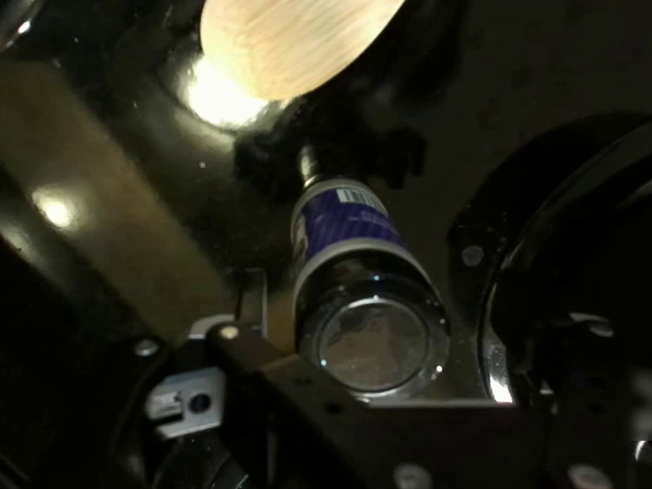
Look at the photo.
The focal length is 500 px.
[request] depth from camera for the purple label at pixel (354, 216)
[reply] 18.4 cm
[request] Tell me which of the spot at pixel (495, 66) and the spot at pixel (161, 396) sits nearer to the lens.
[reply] the spot at pixel (161, 396)
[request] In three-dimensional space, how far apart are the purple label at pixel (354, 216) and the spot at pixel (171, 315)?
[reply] 12.7 cm
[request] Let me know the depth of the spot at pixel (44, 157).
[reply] 22.3 cm
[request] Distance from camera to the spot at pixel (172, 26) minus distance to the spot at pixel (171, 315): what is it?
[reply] -5.1 cm
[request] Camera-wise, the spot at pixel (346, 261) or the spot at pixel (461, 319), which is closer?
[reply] the spot at pixel (346, 261)
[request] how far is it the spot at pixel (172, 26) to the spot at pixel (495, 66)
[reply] 14.0 cm
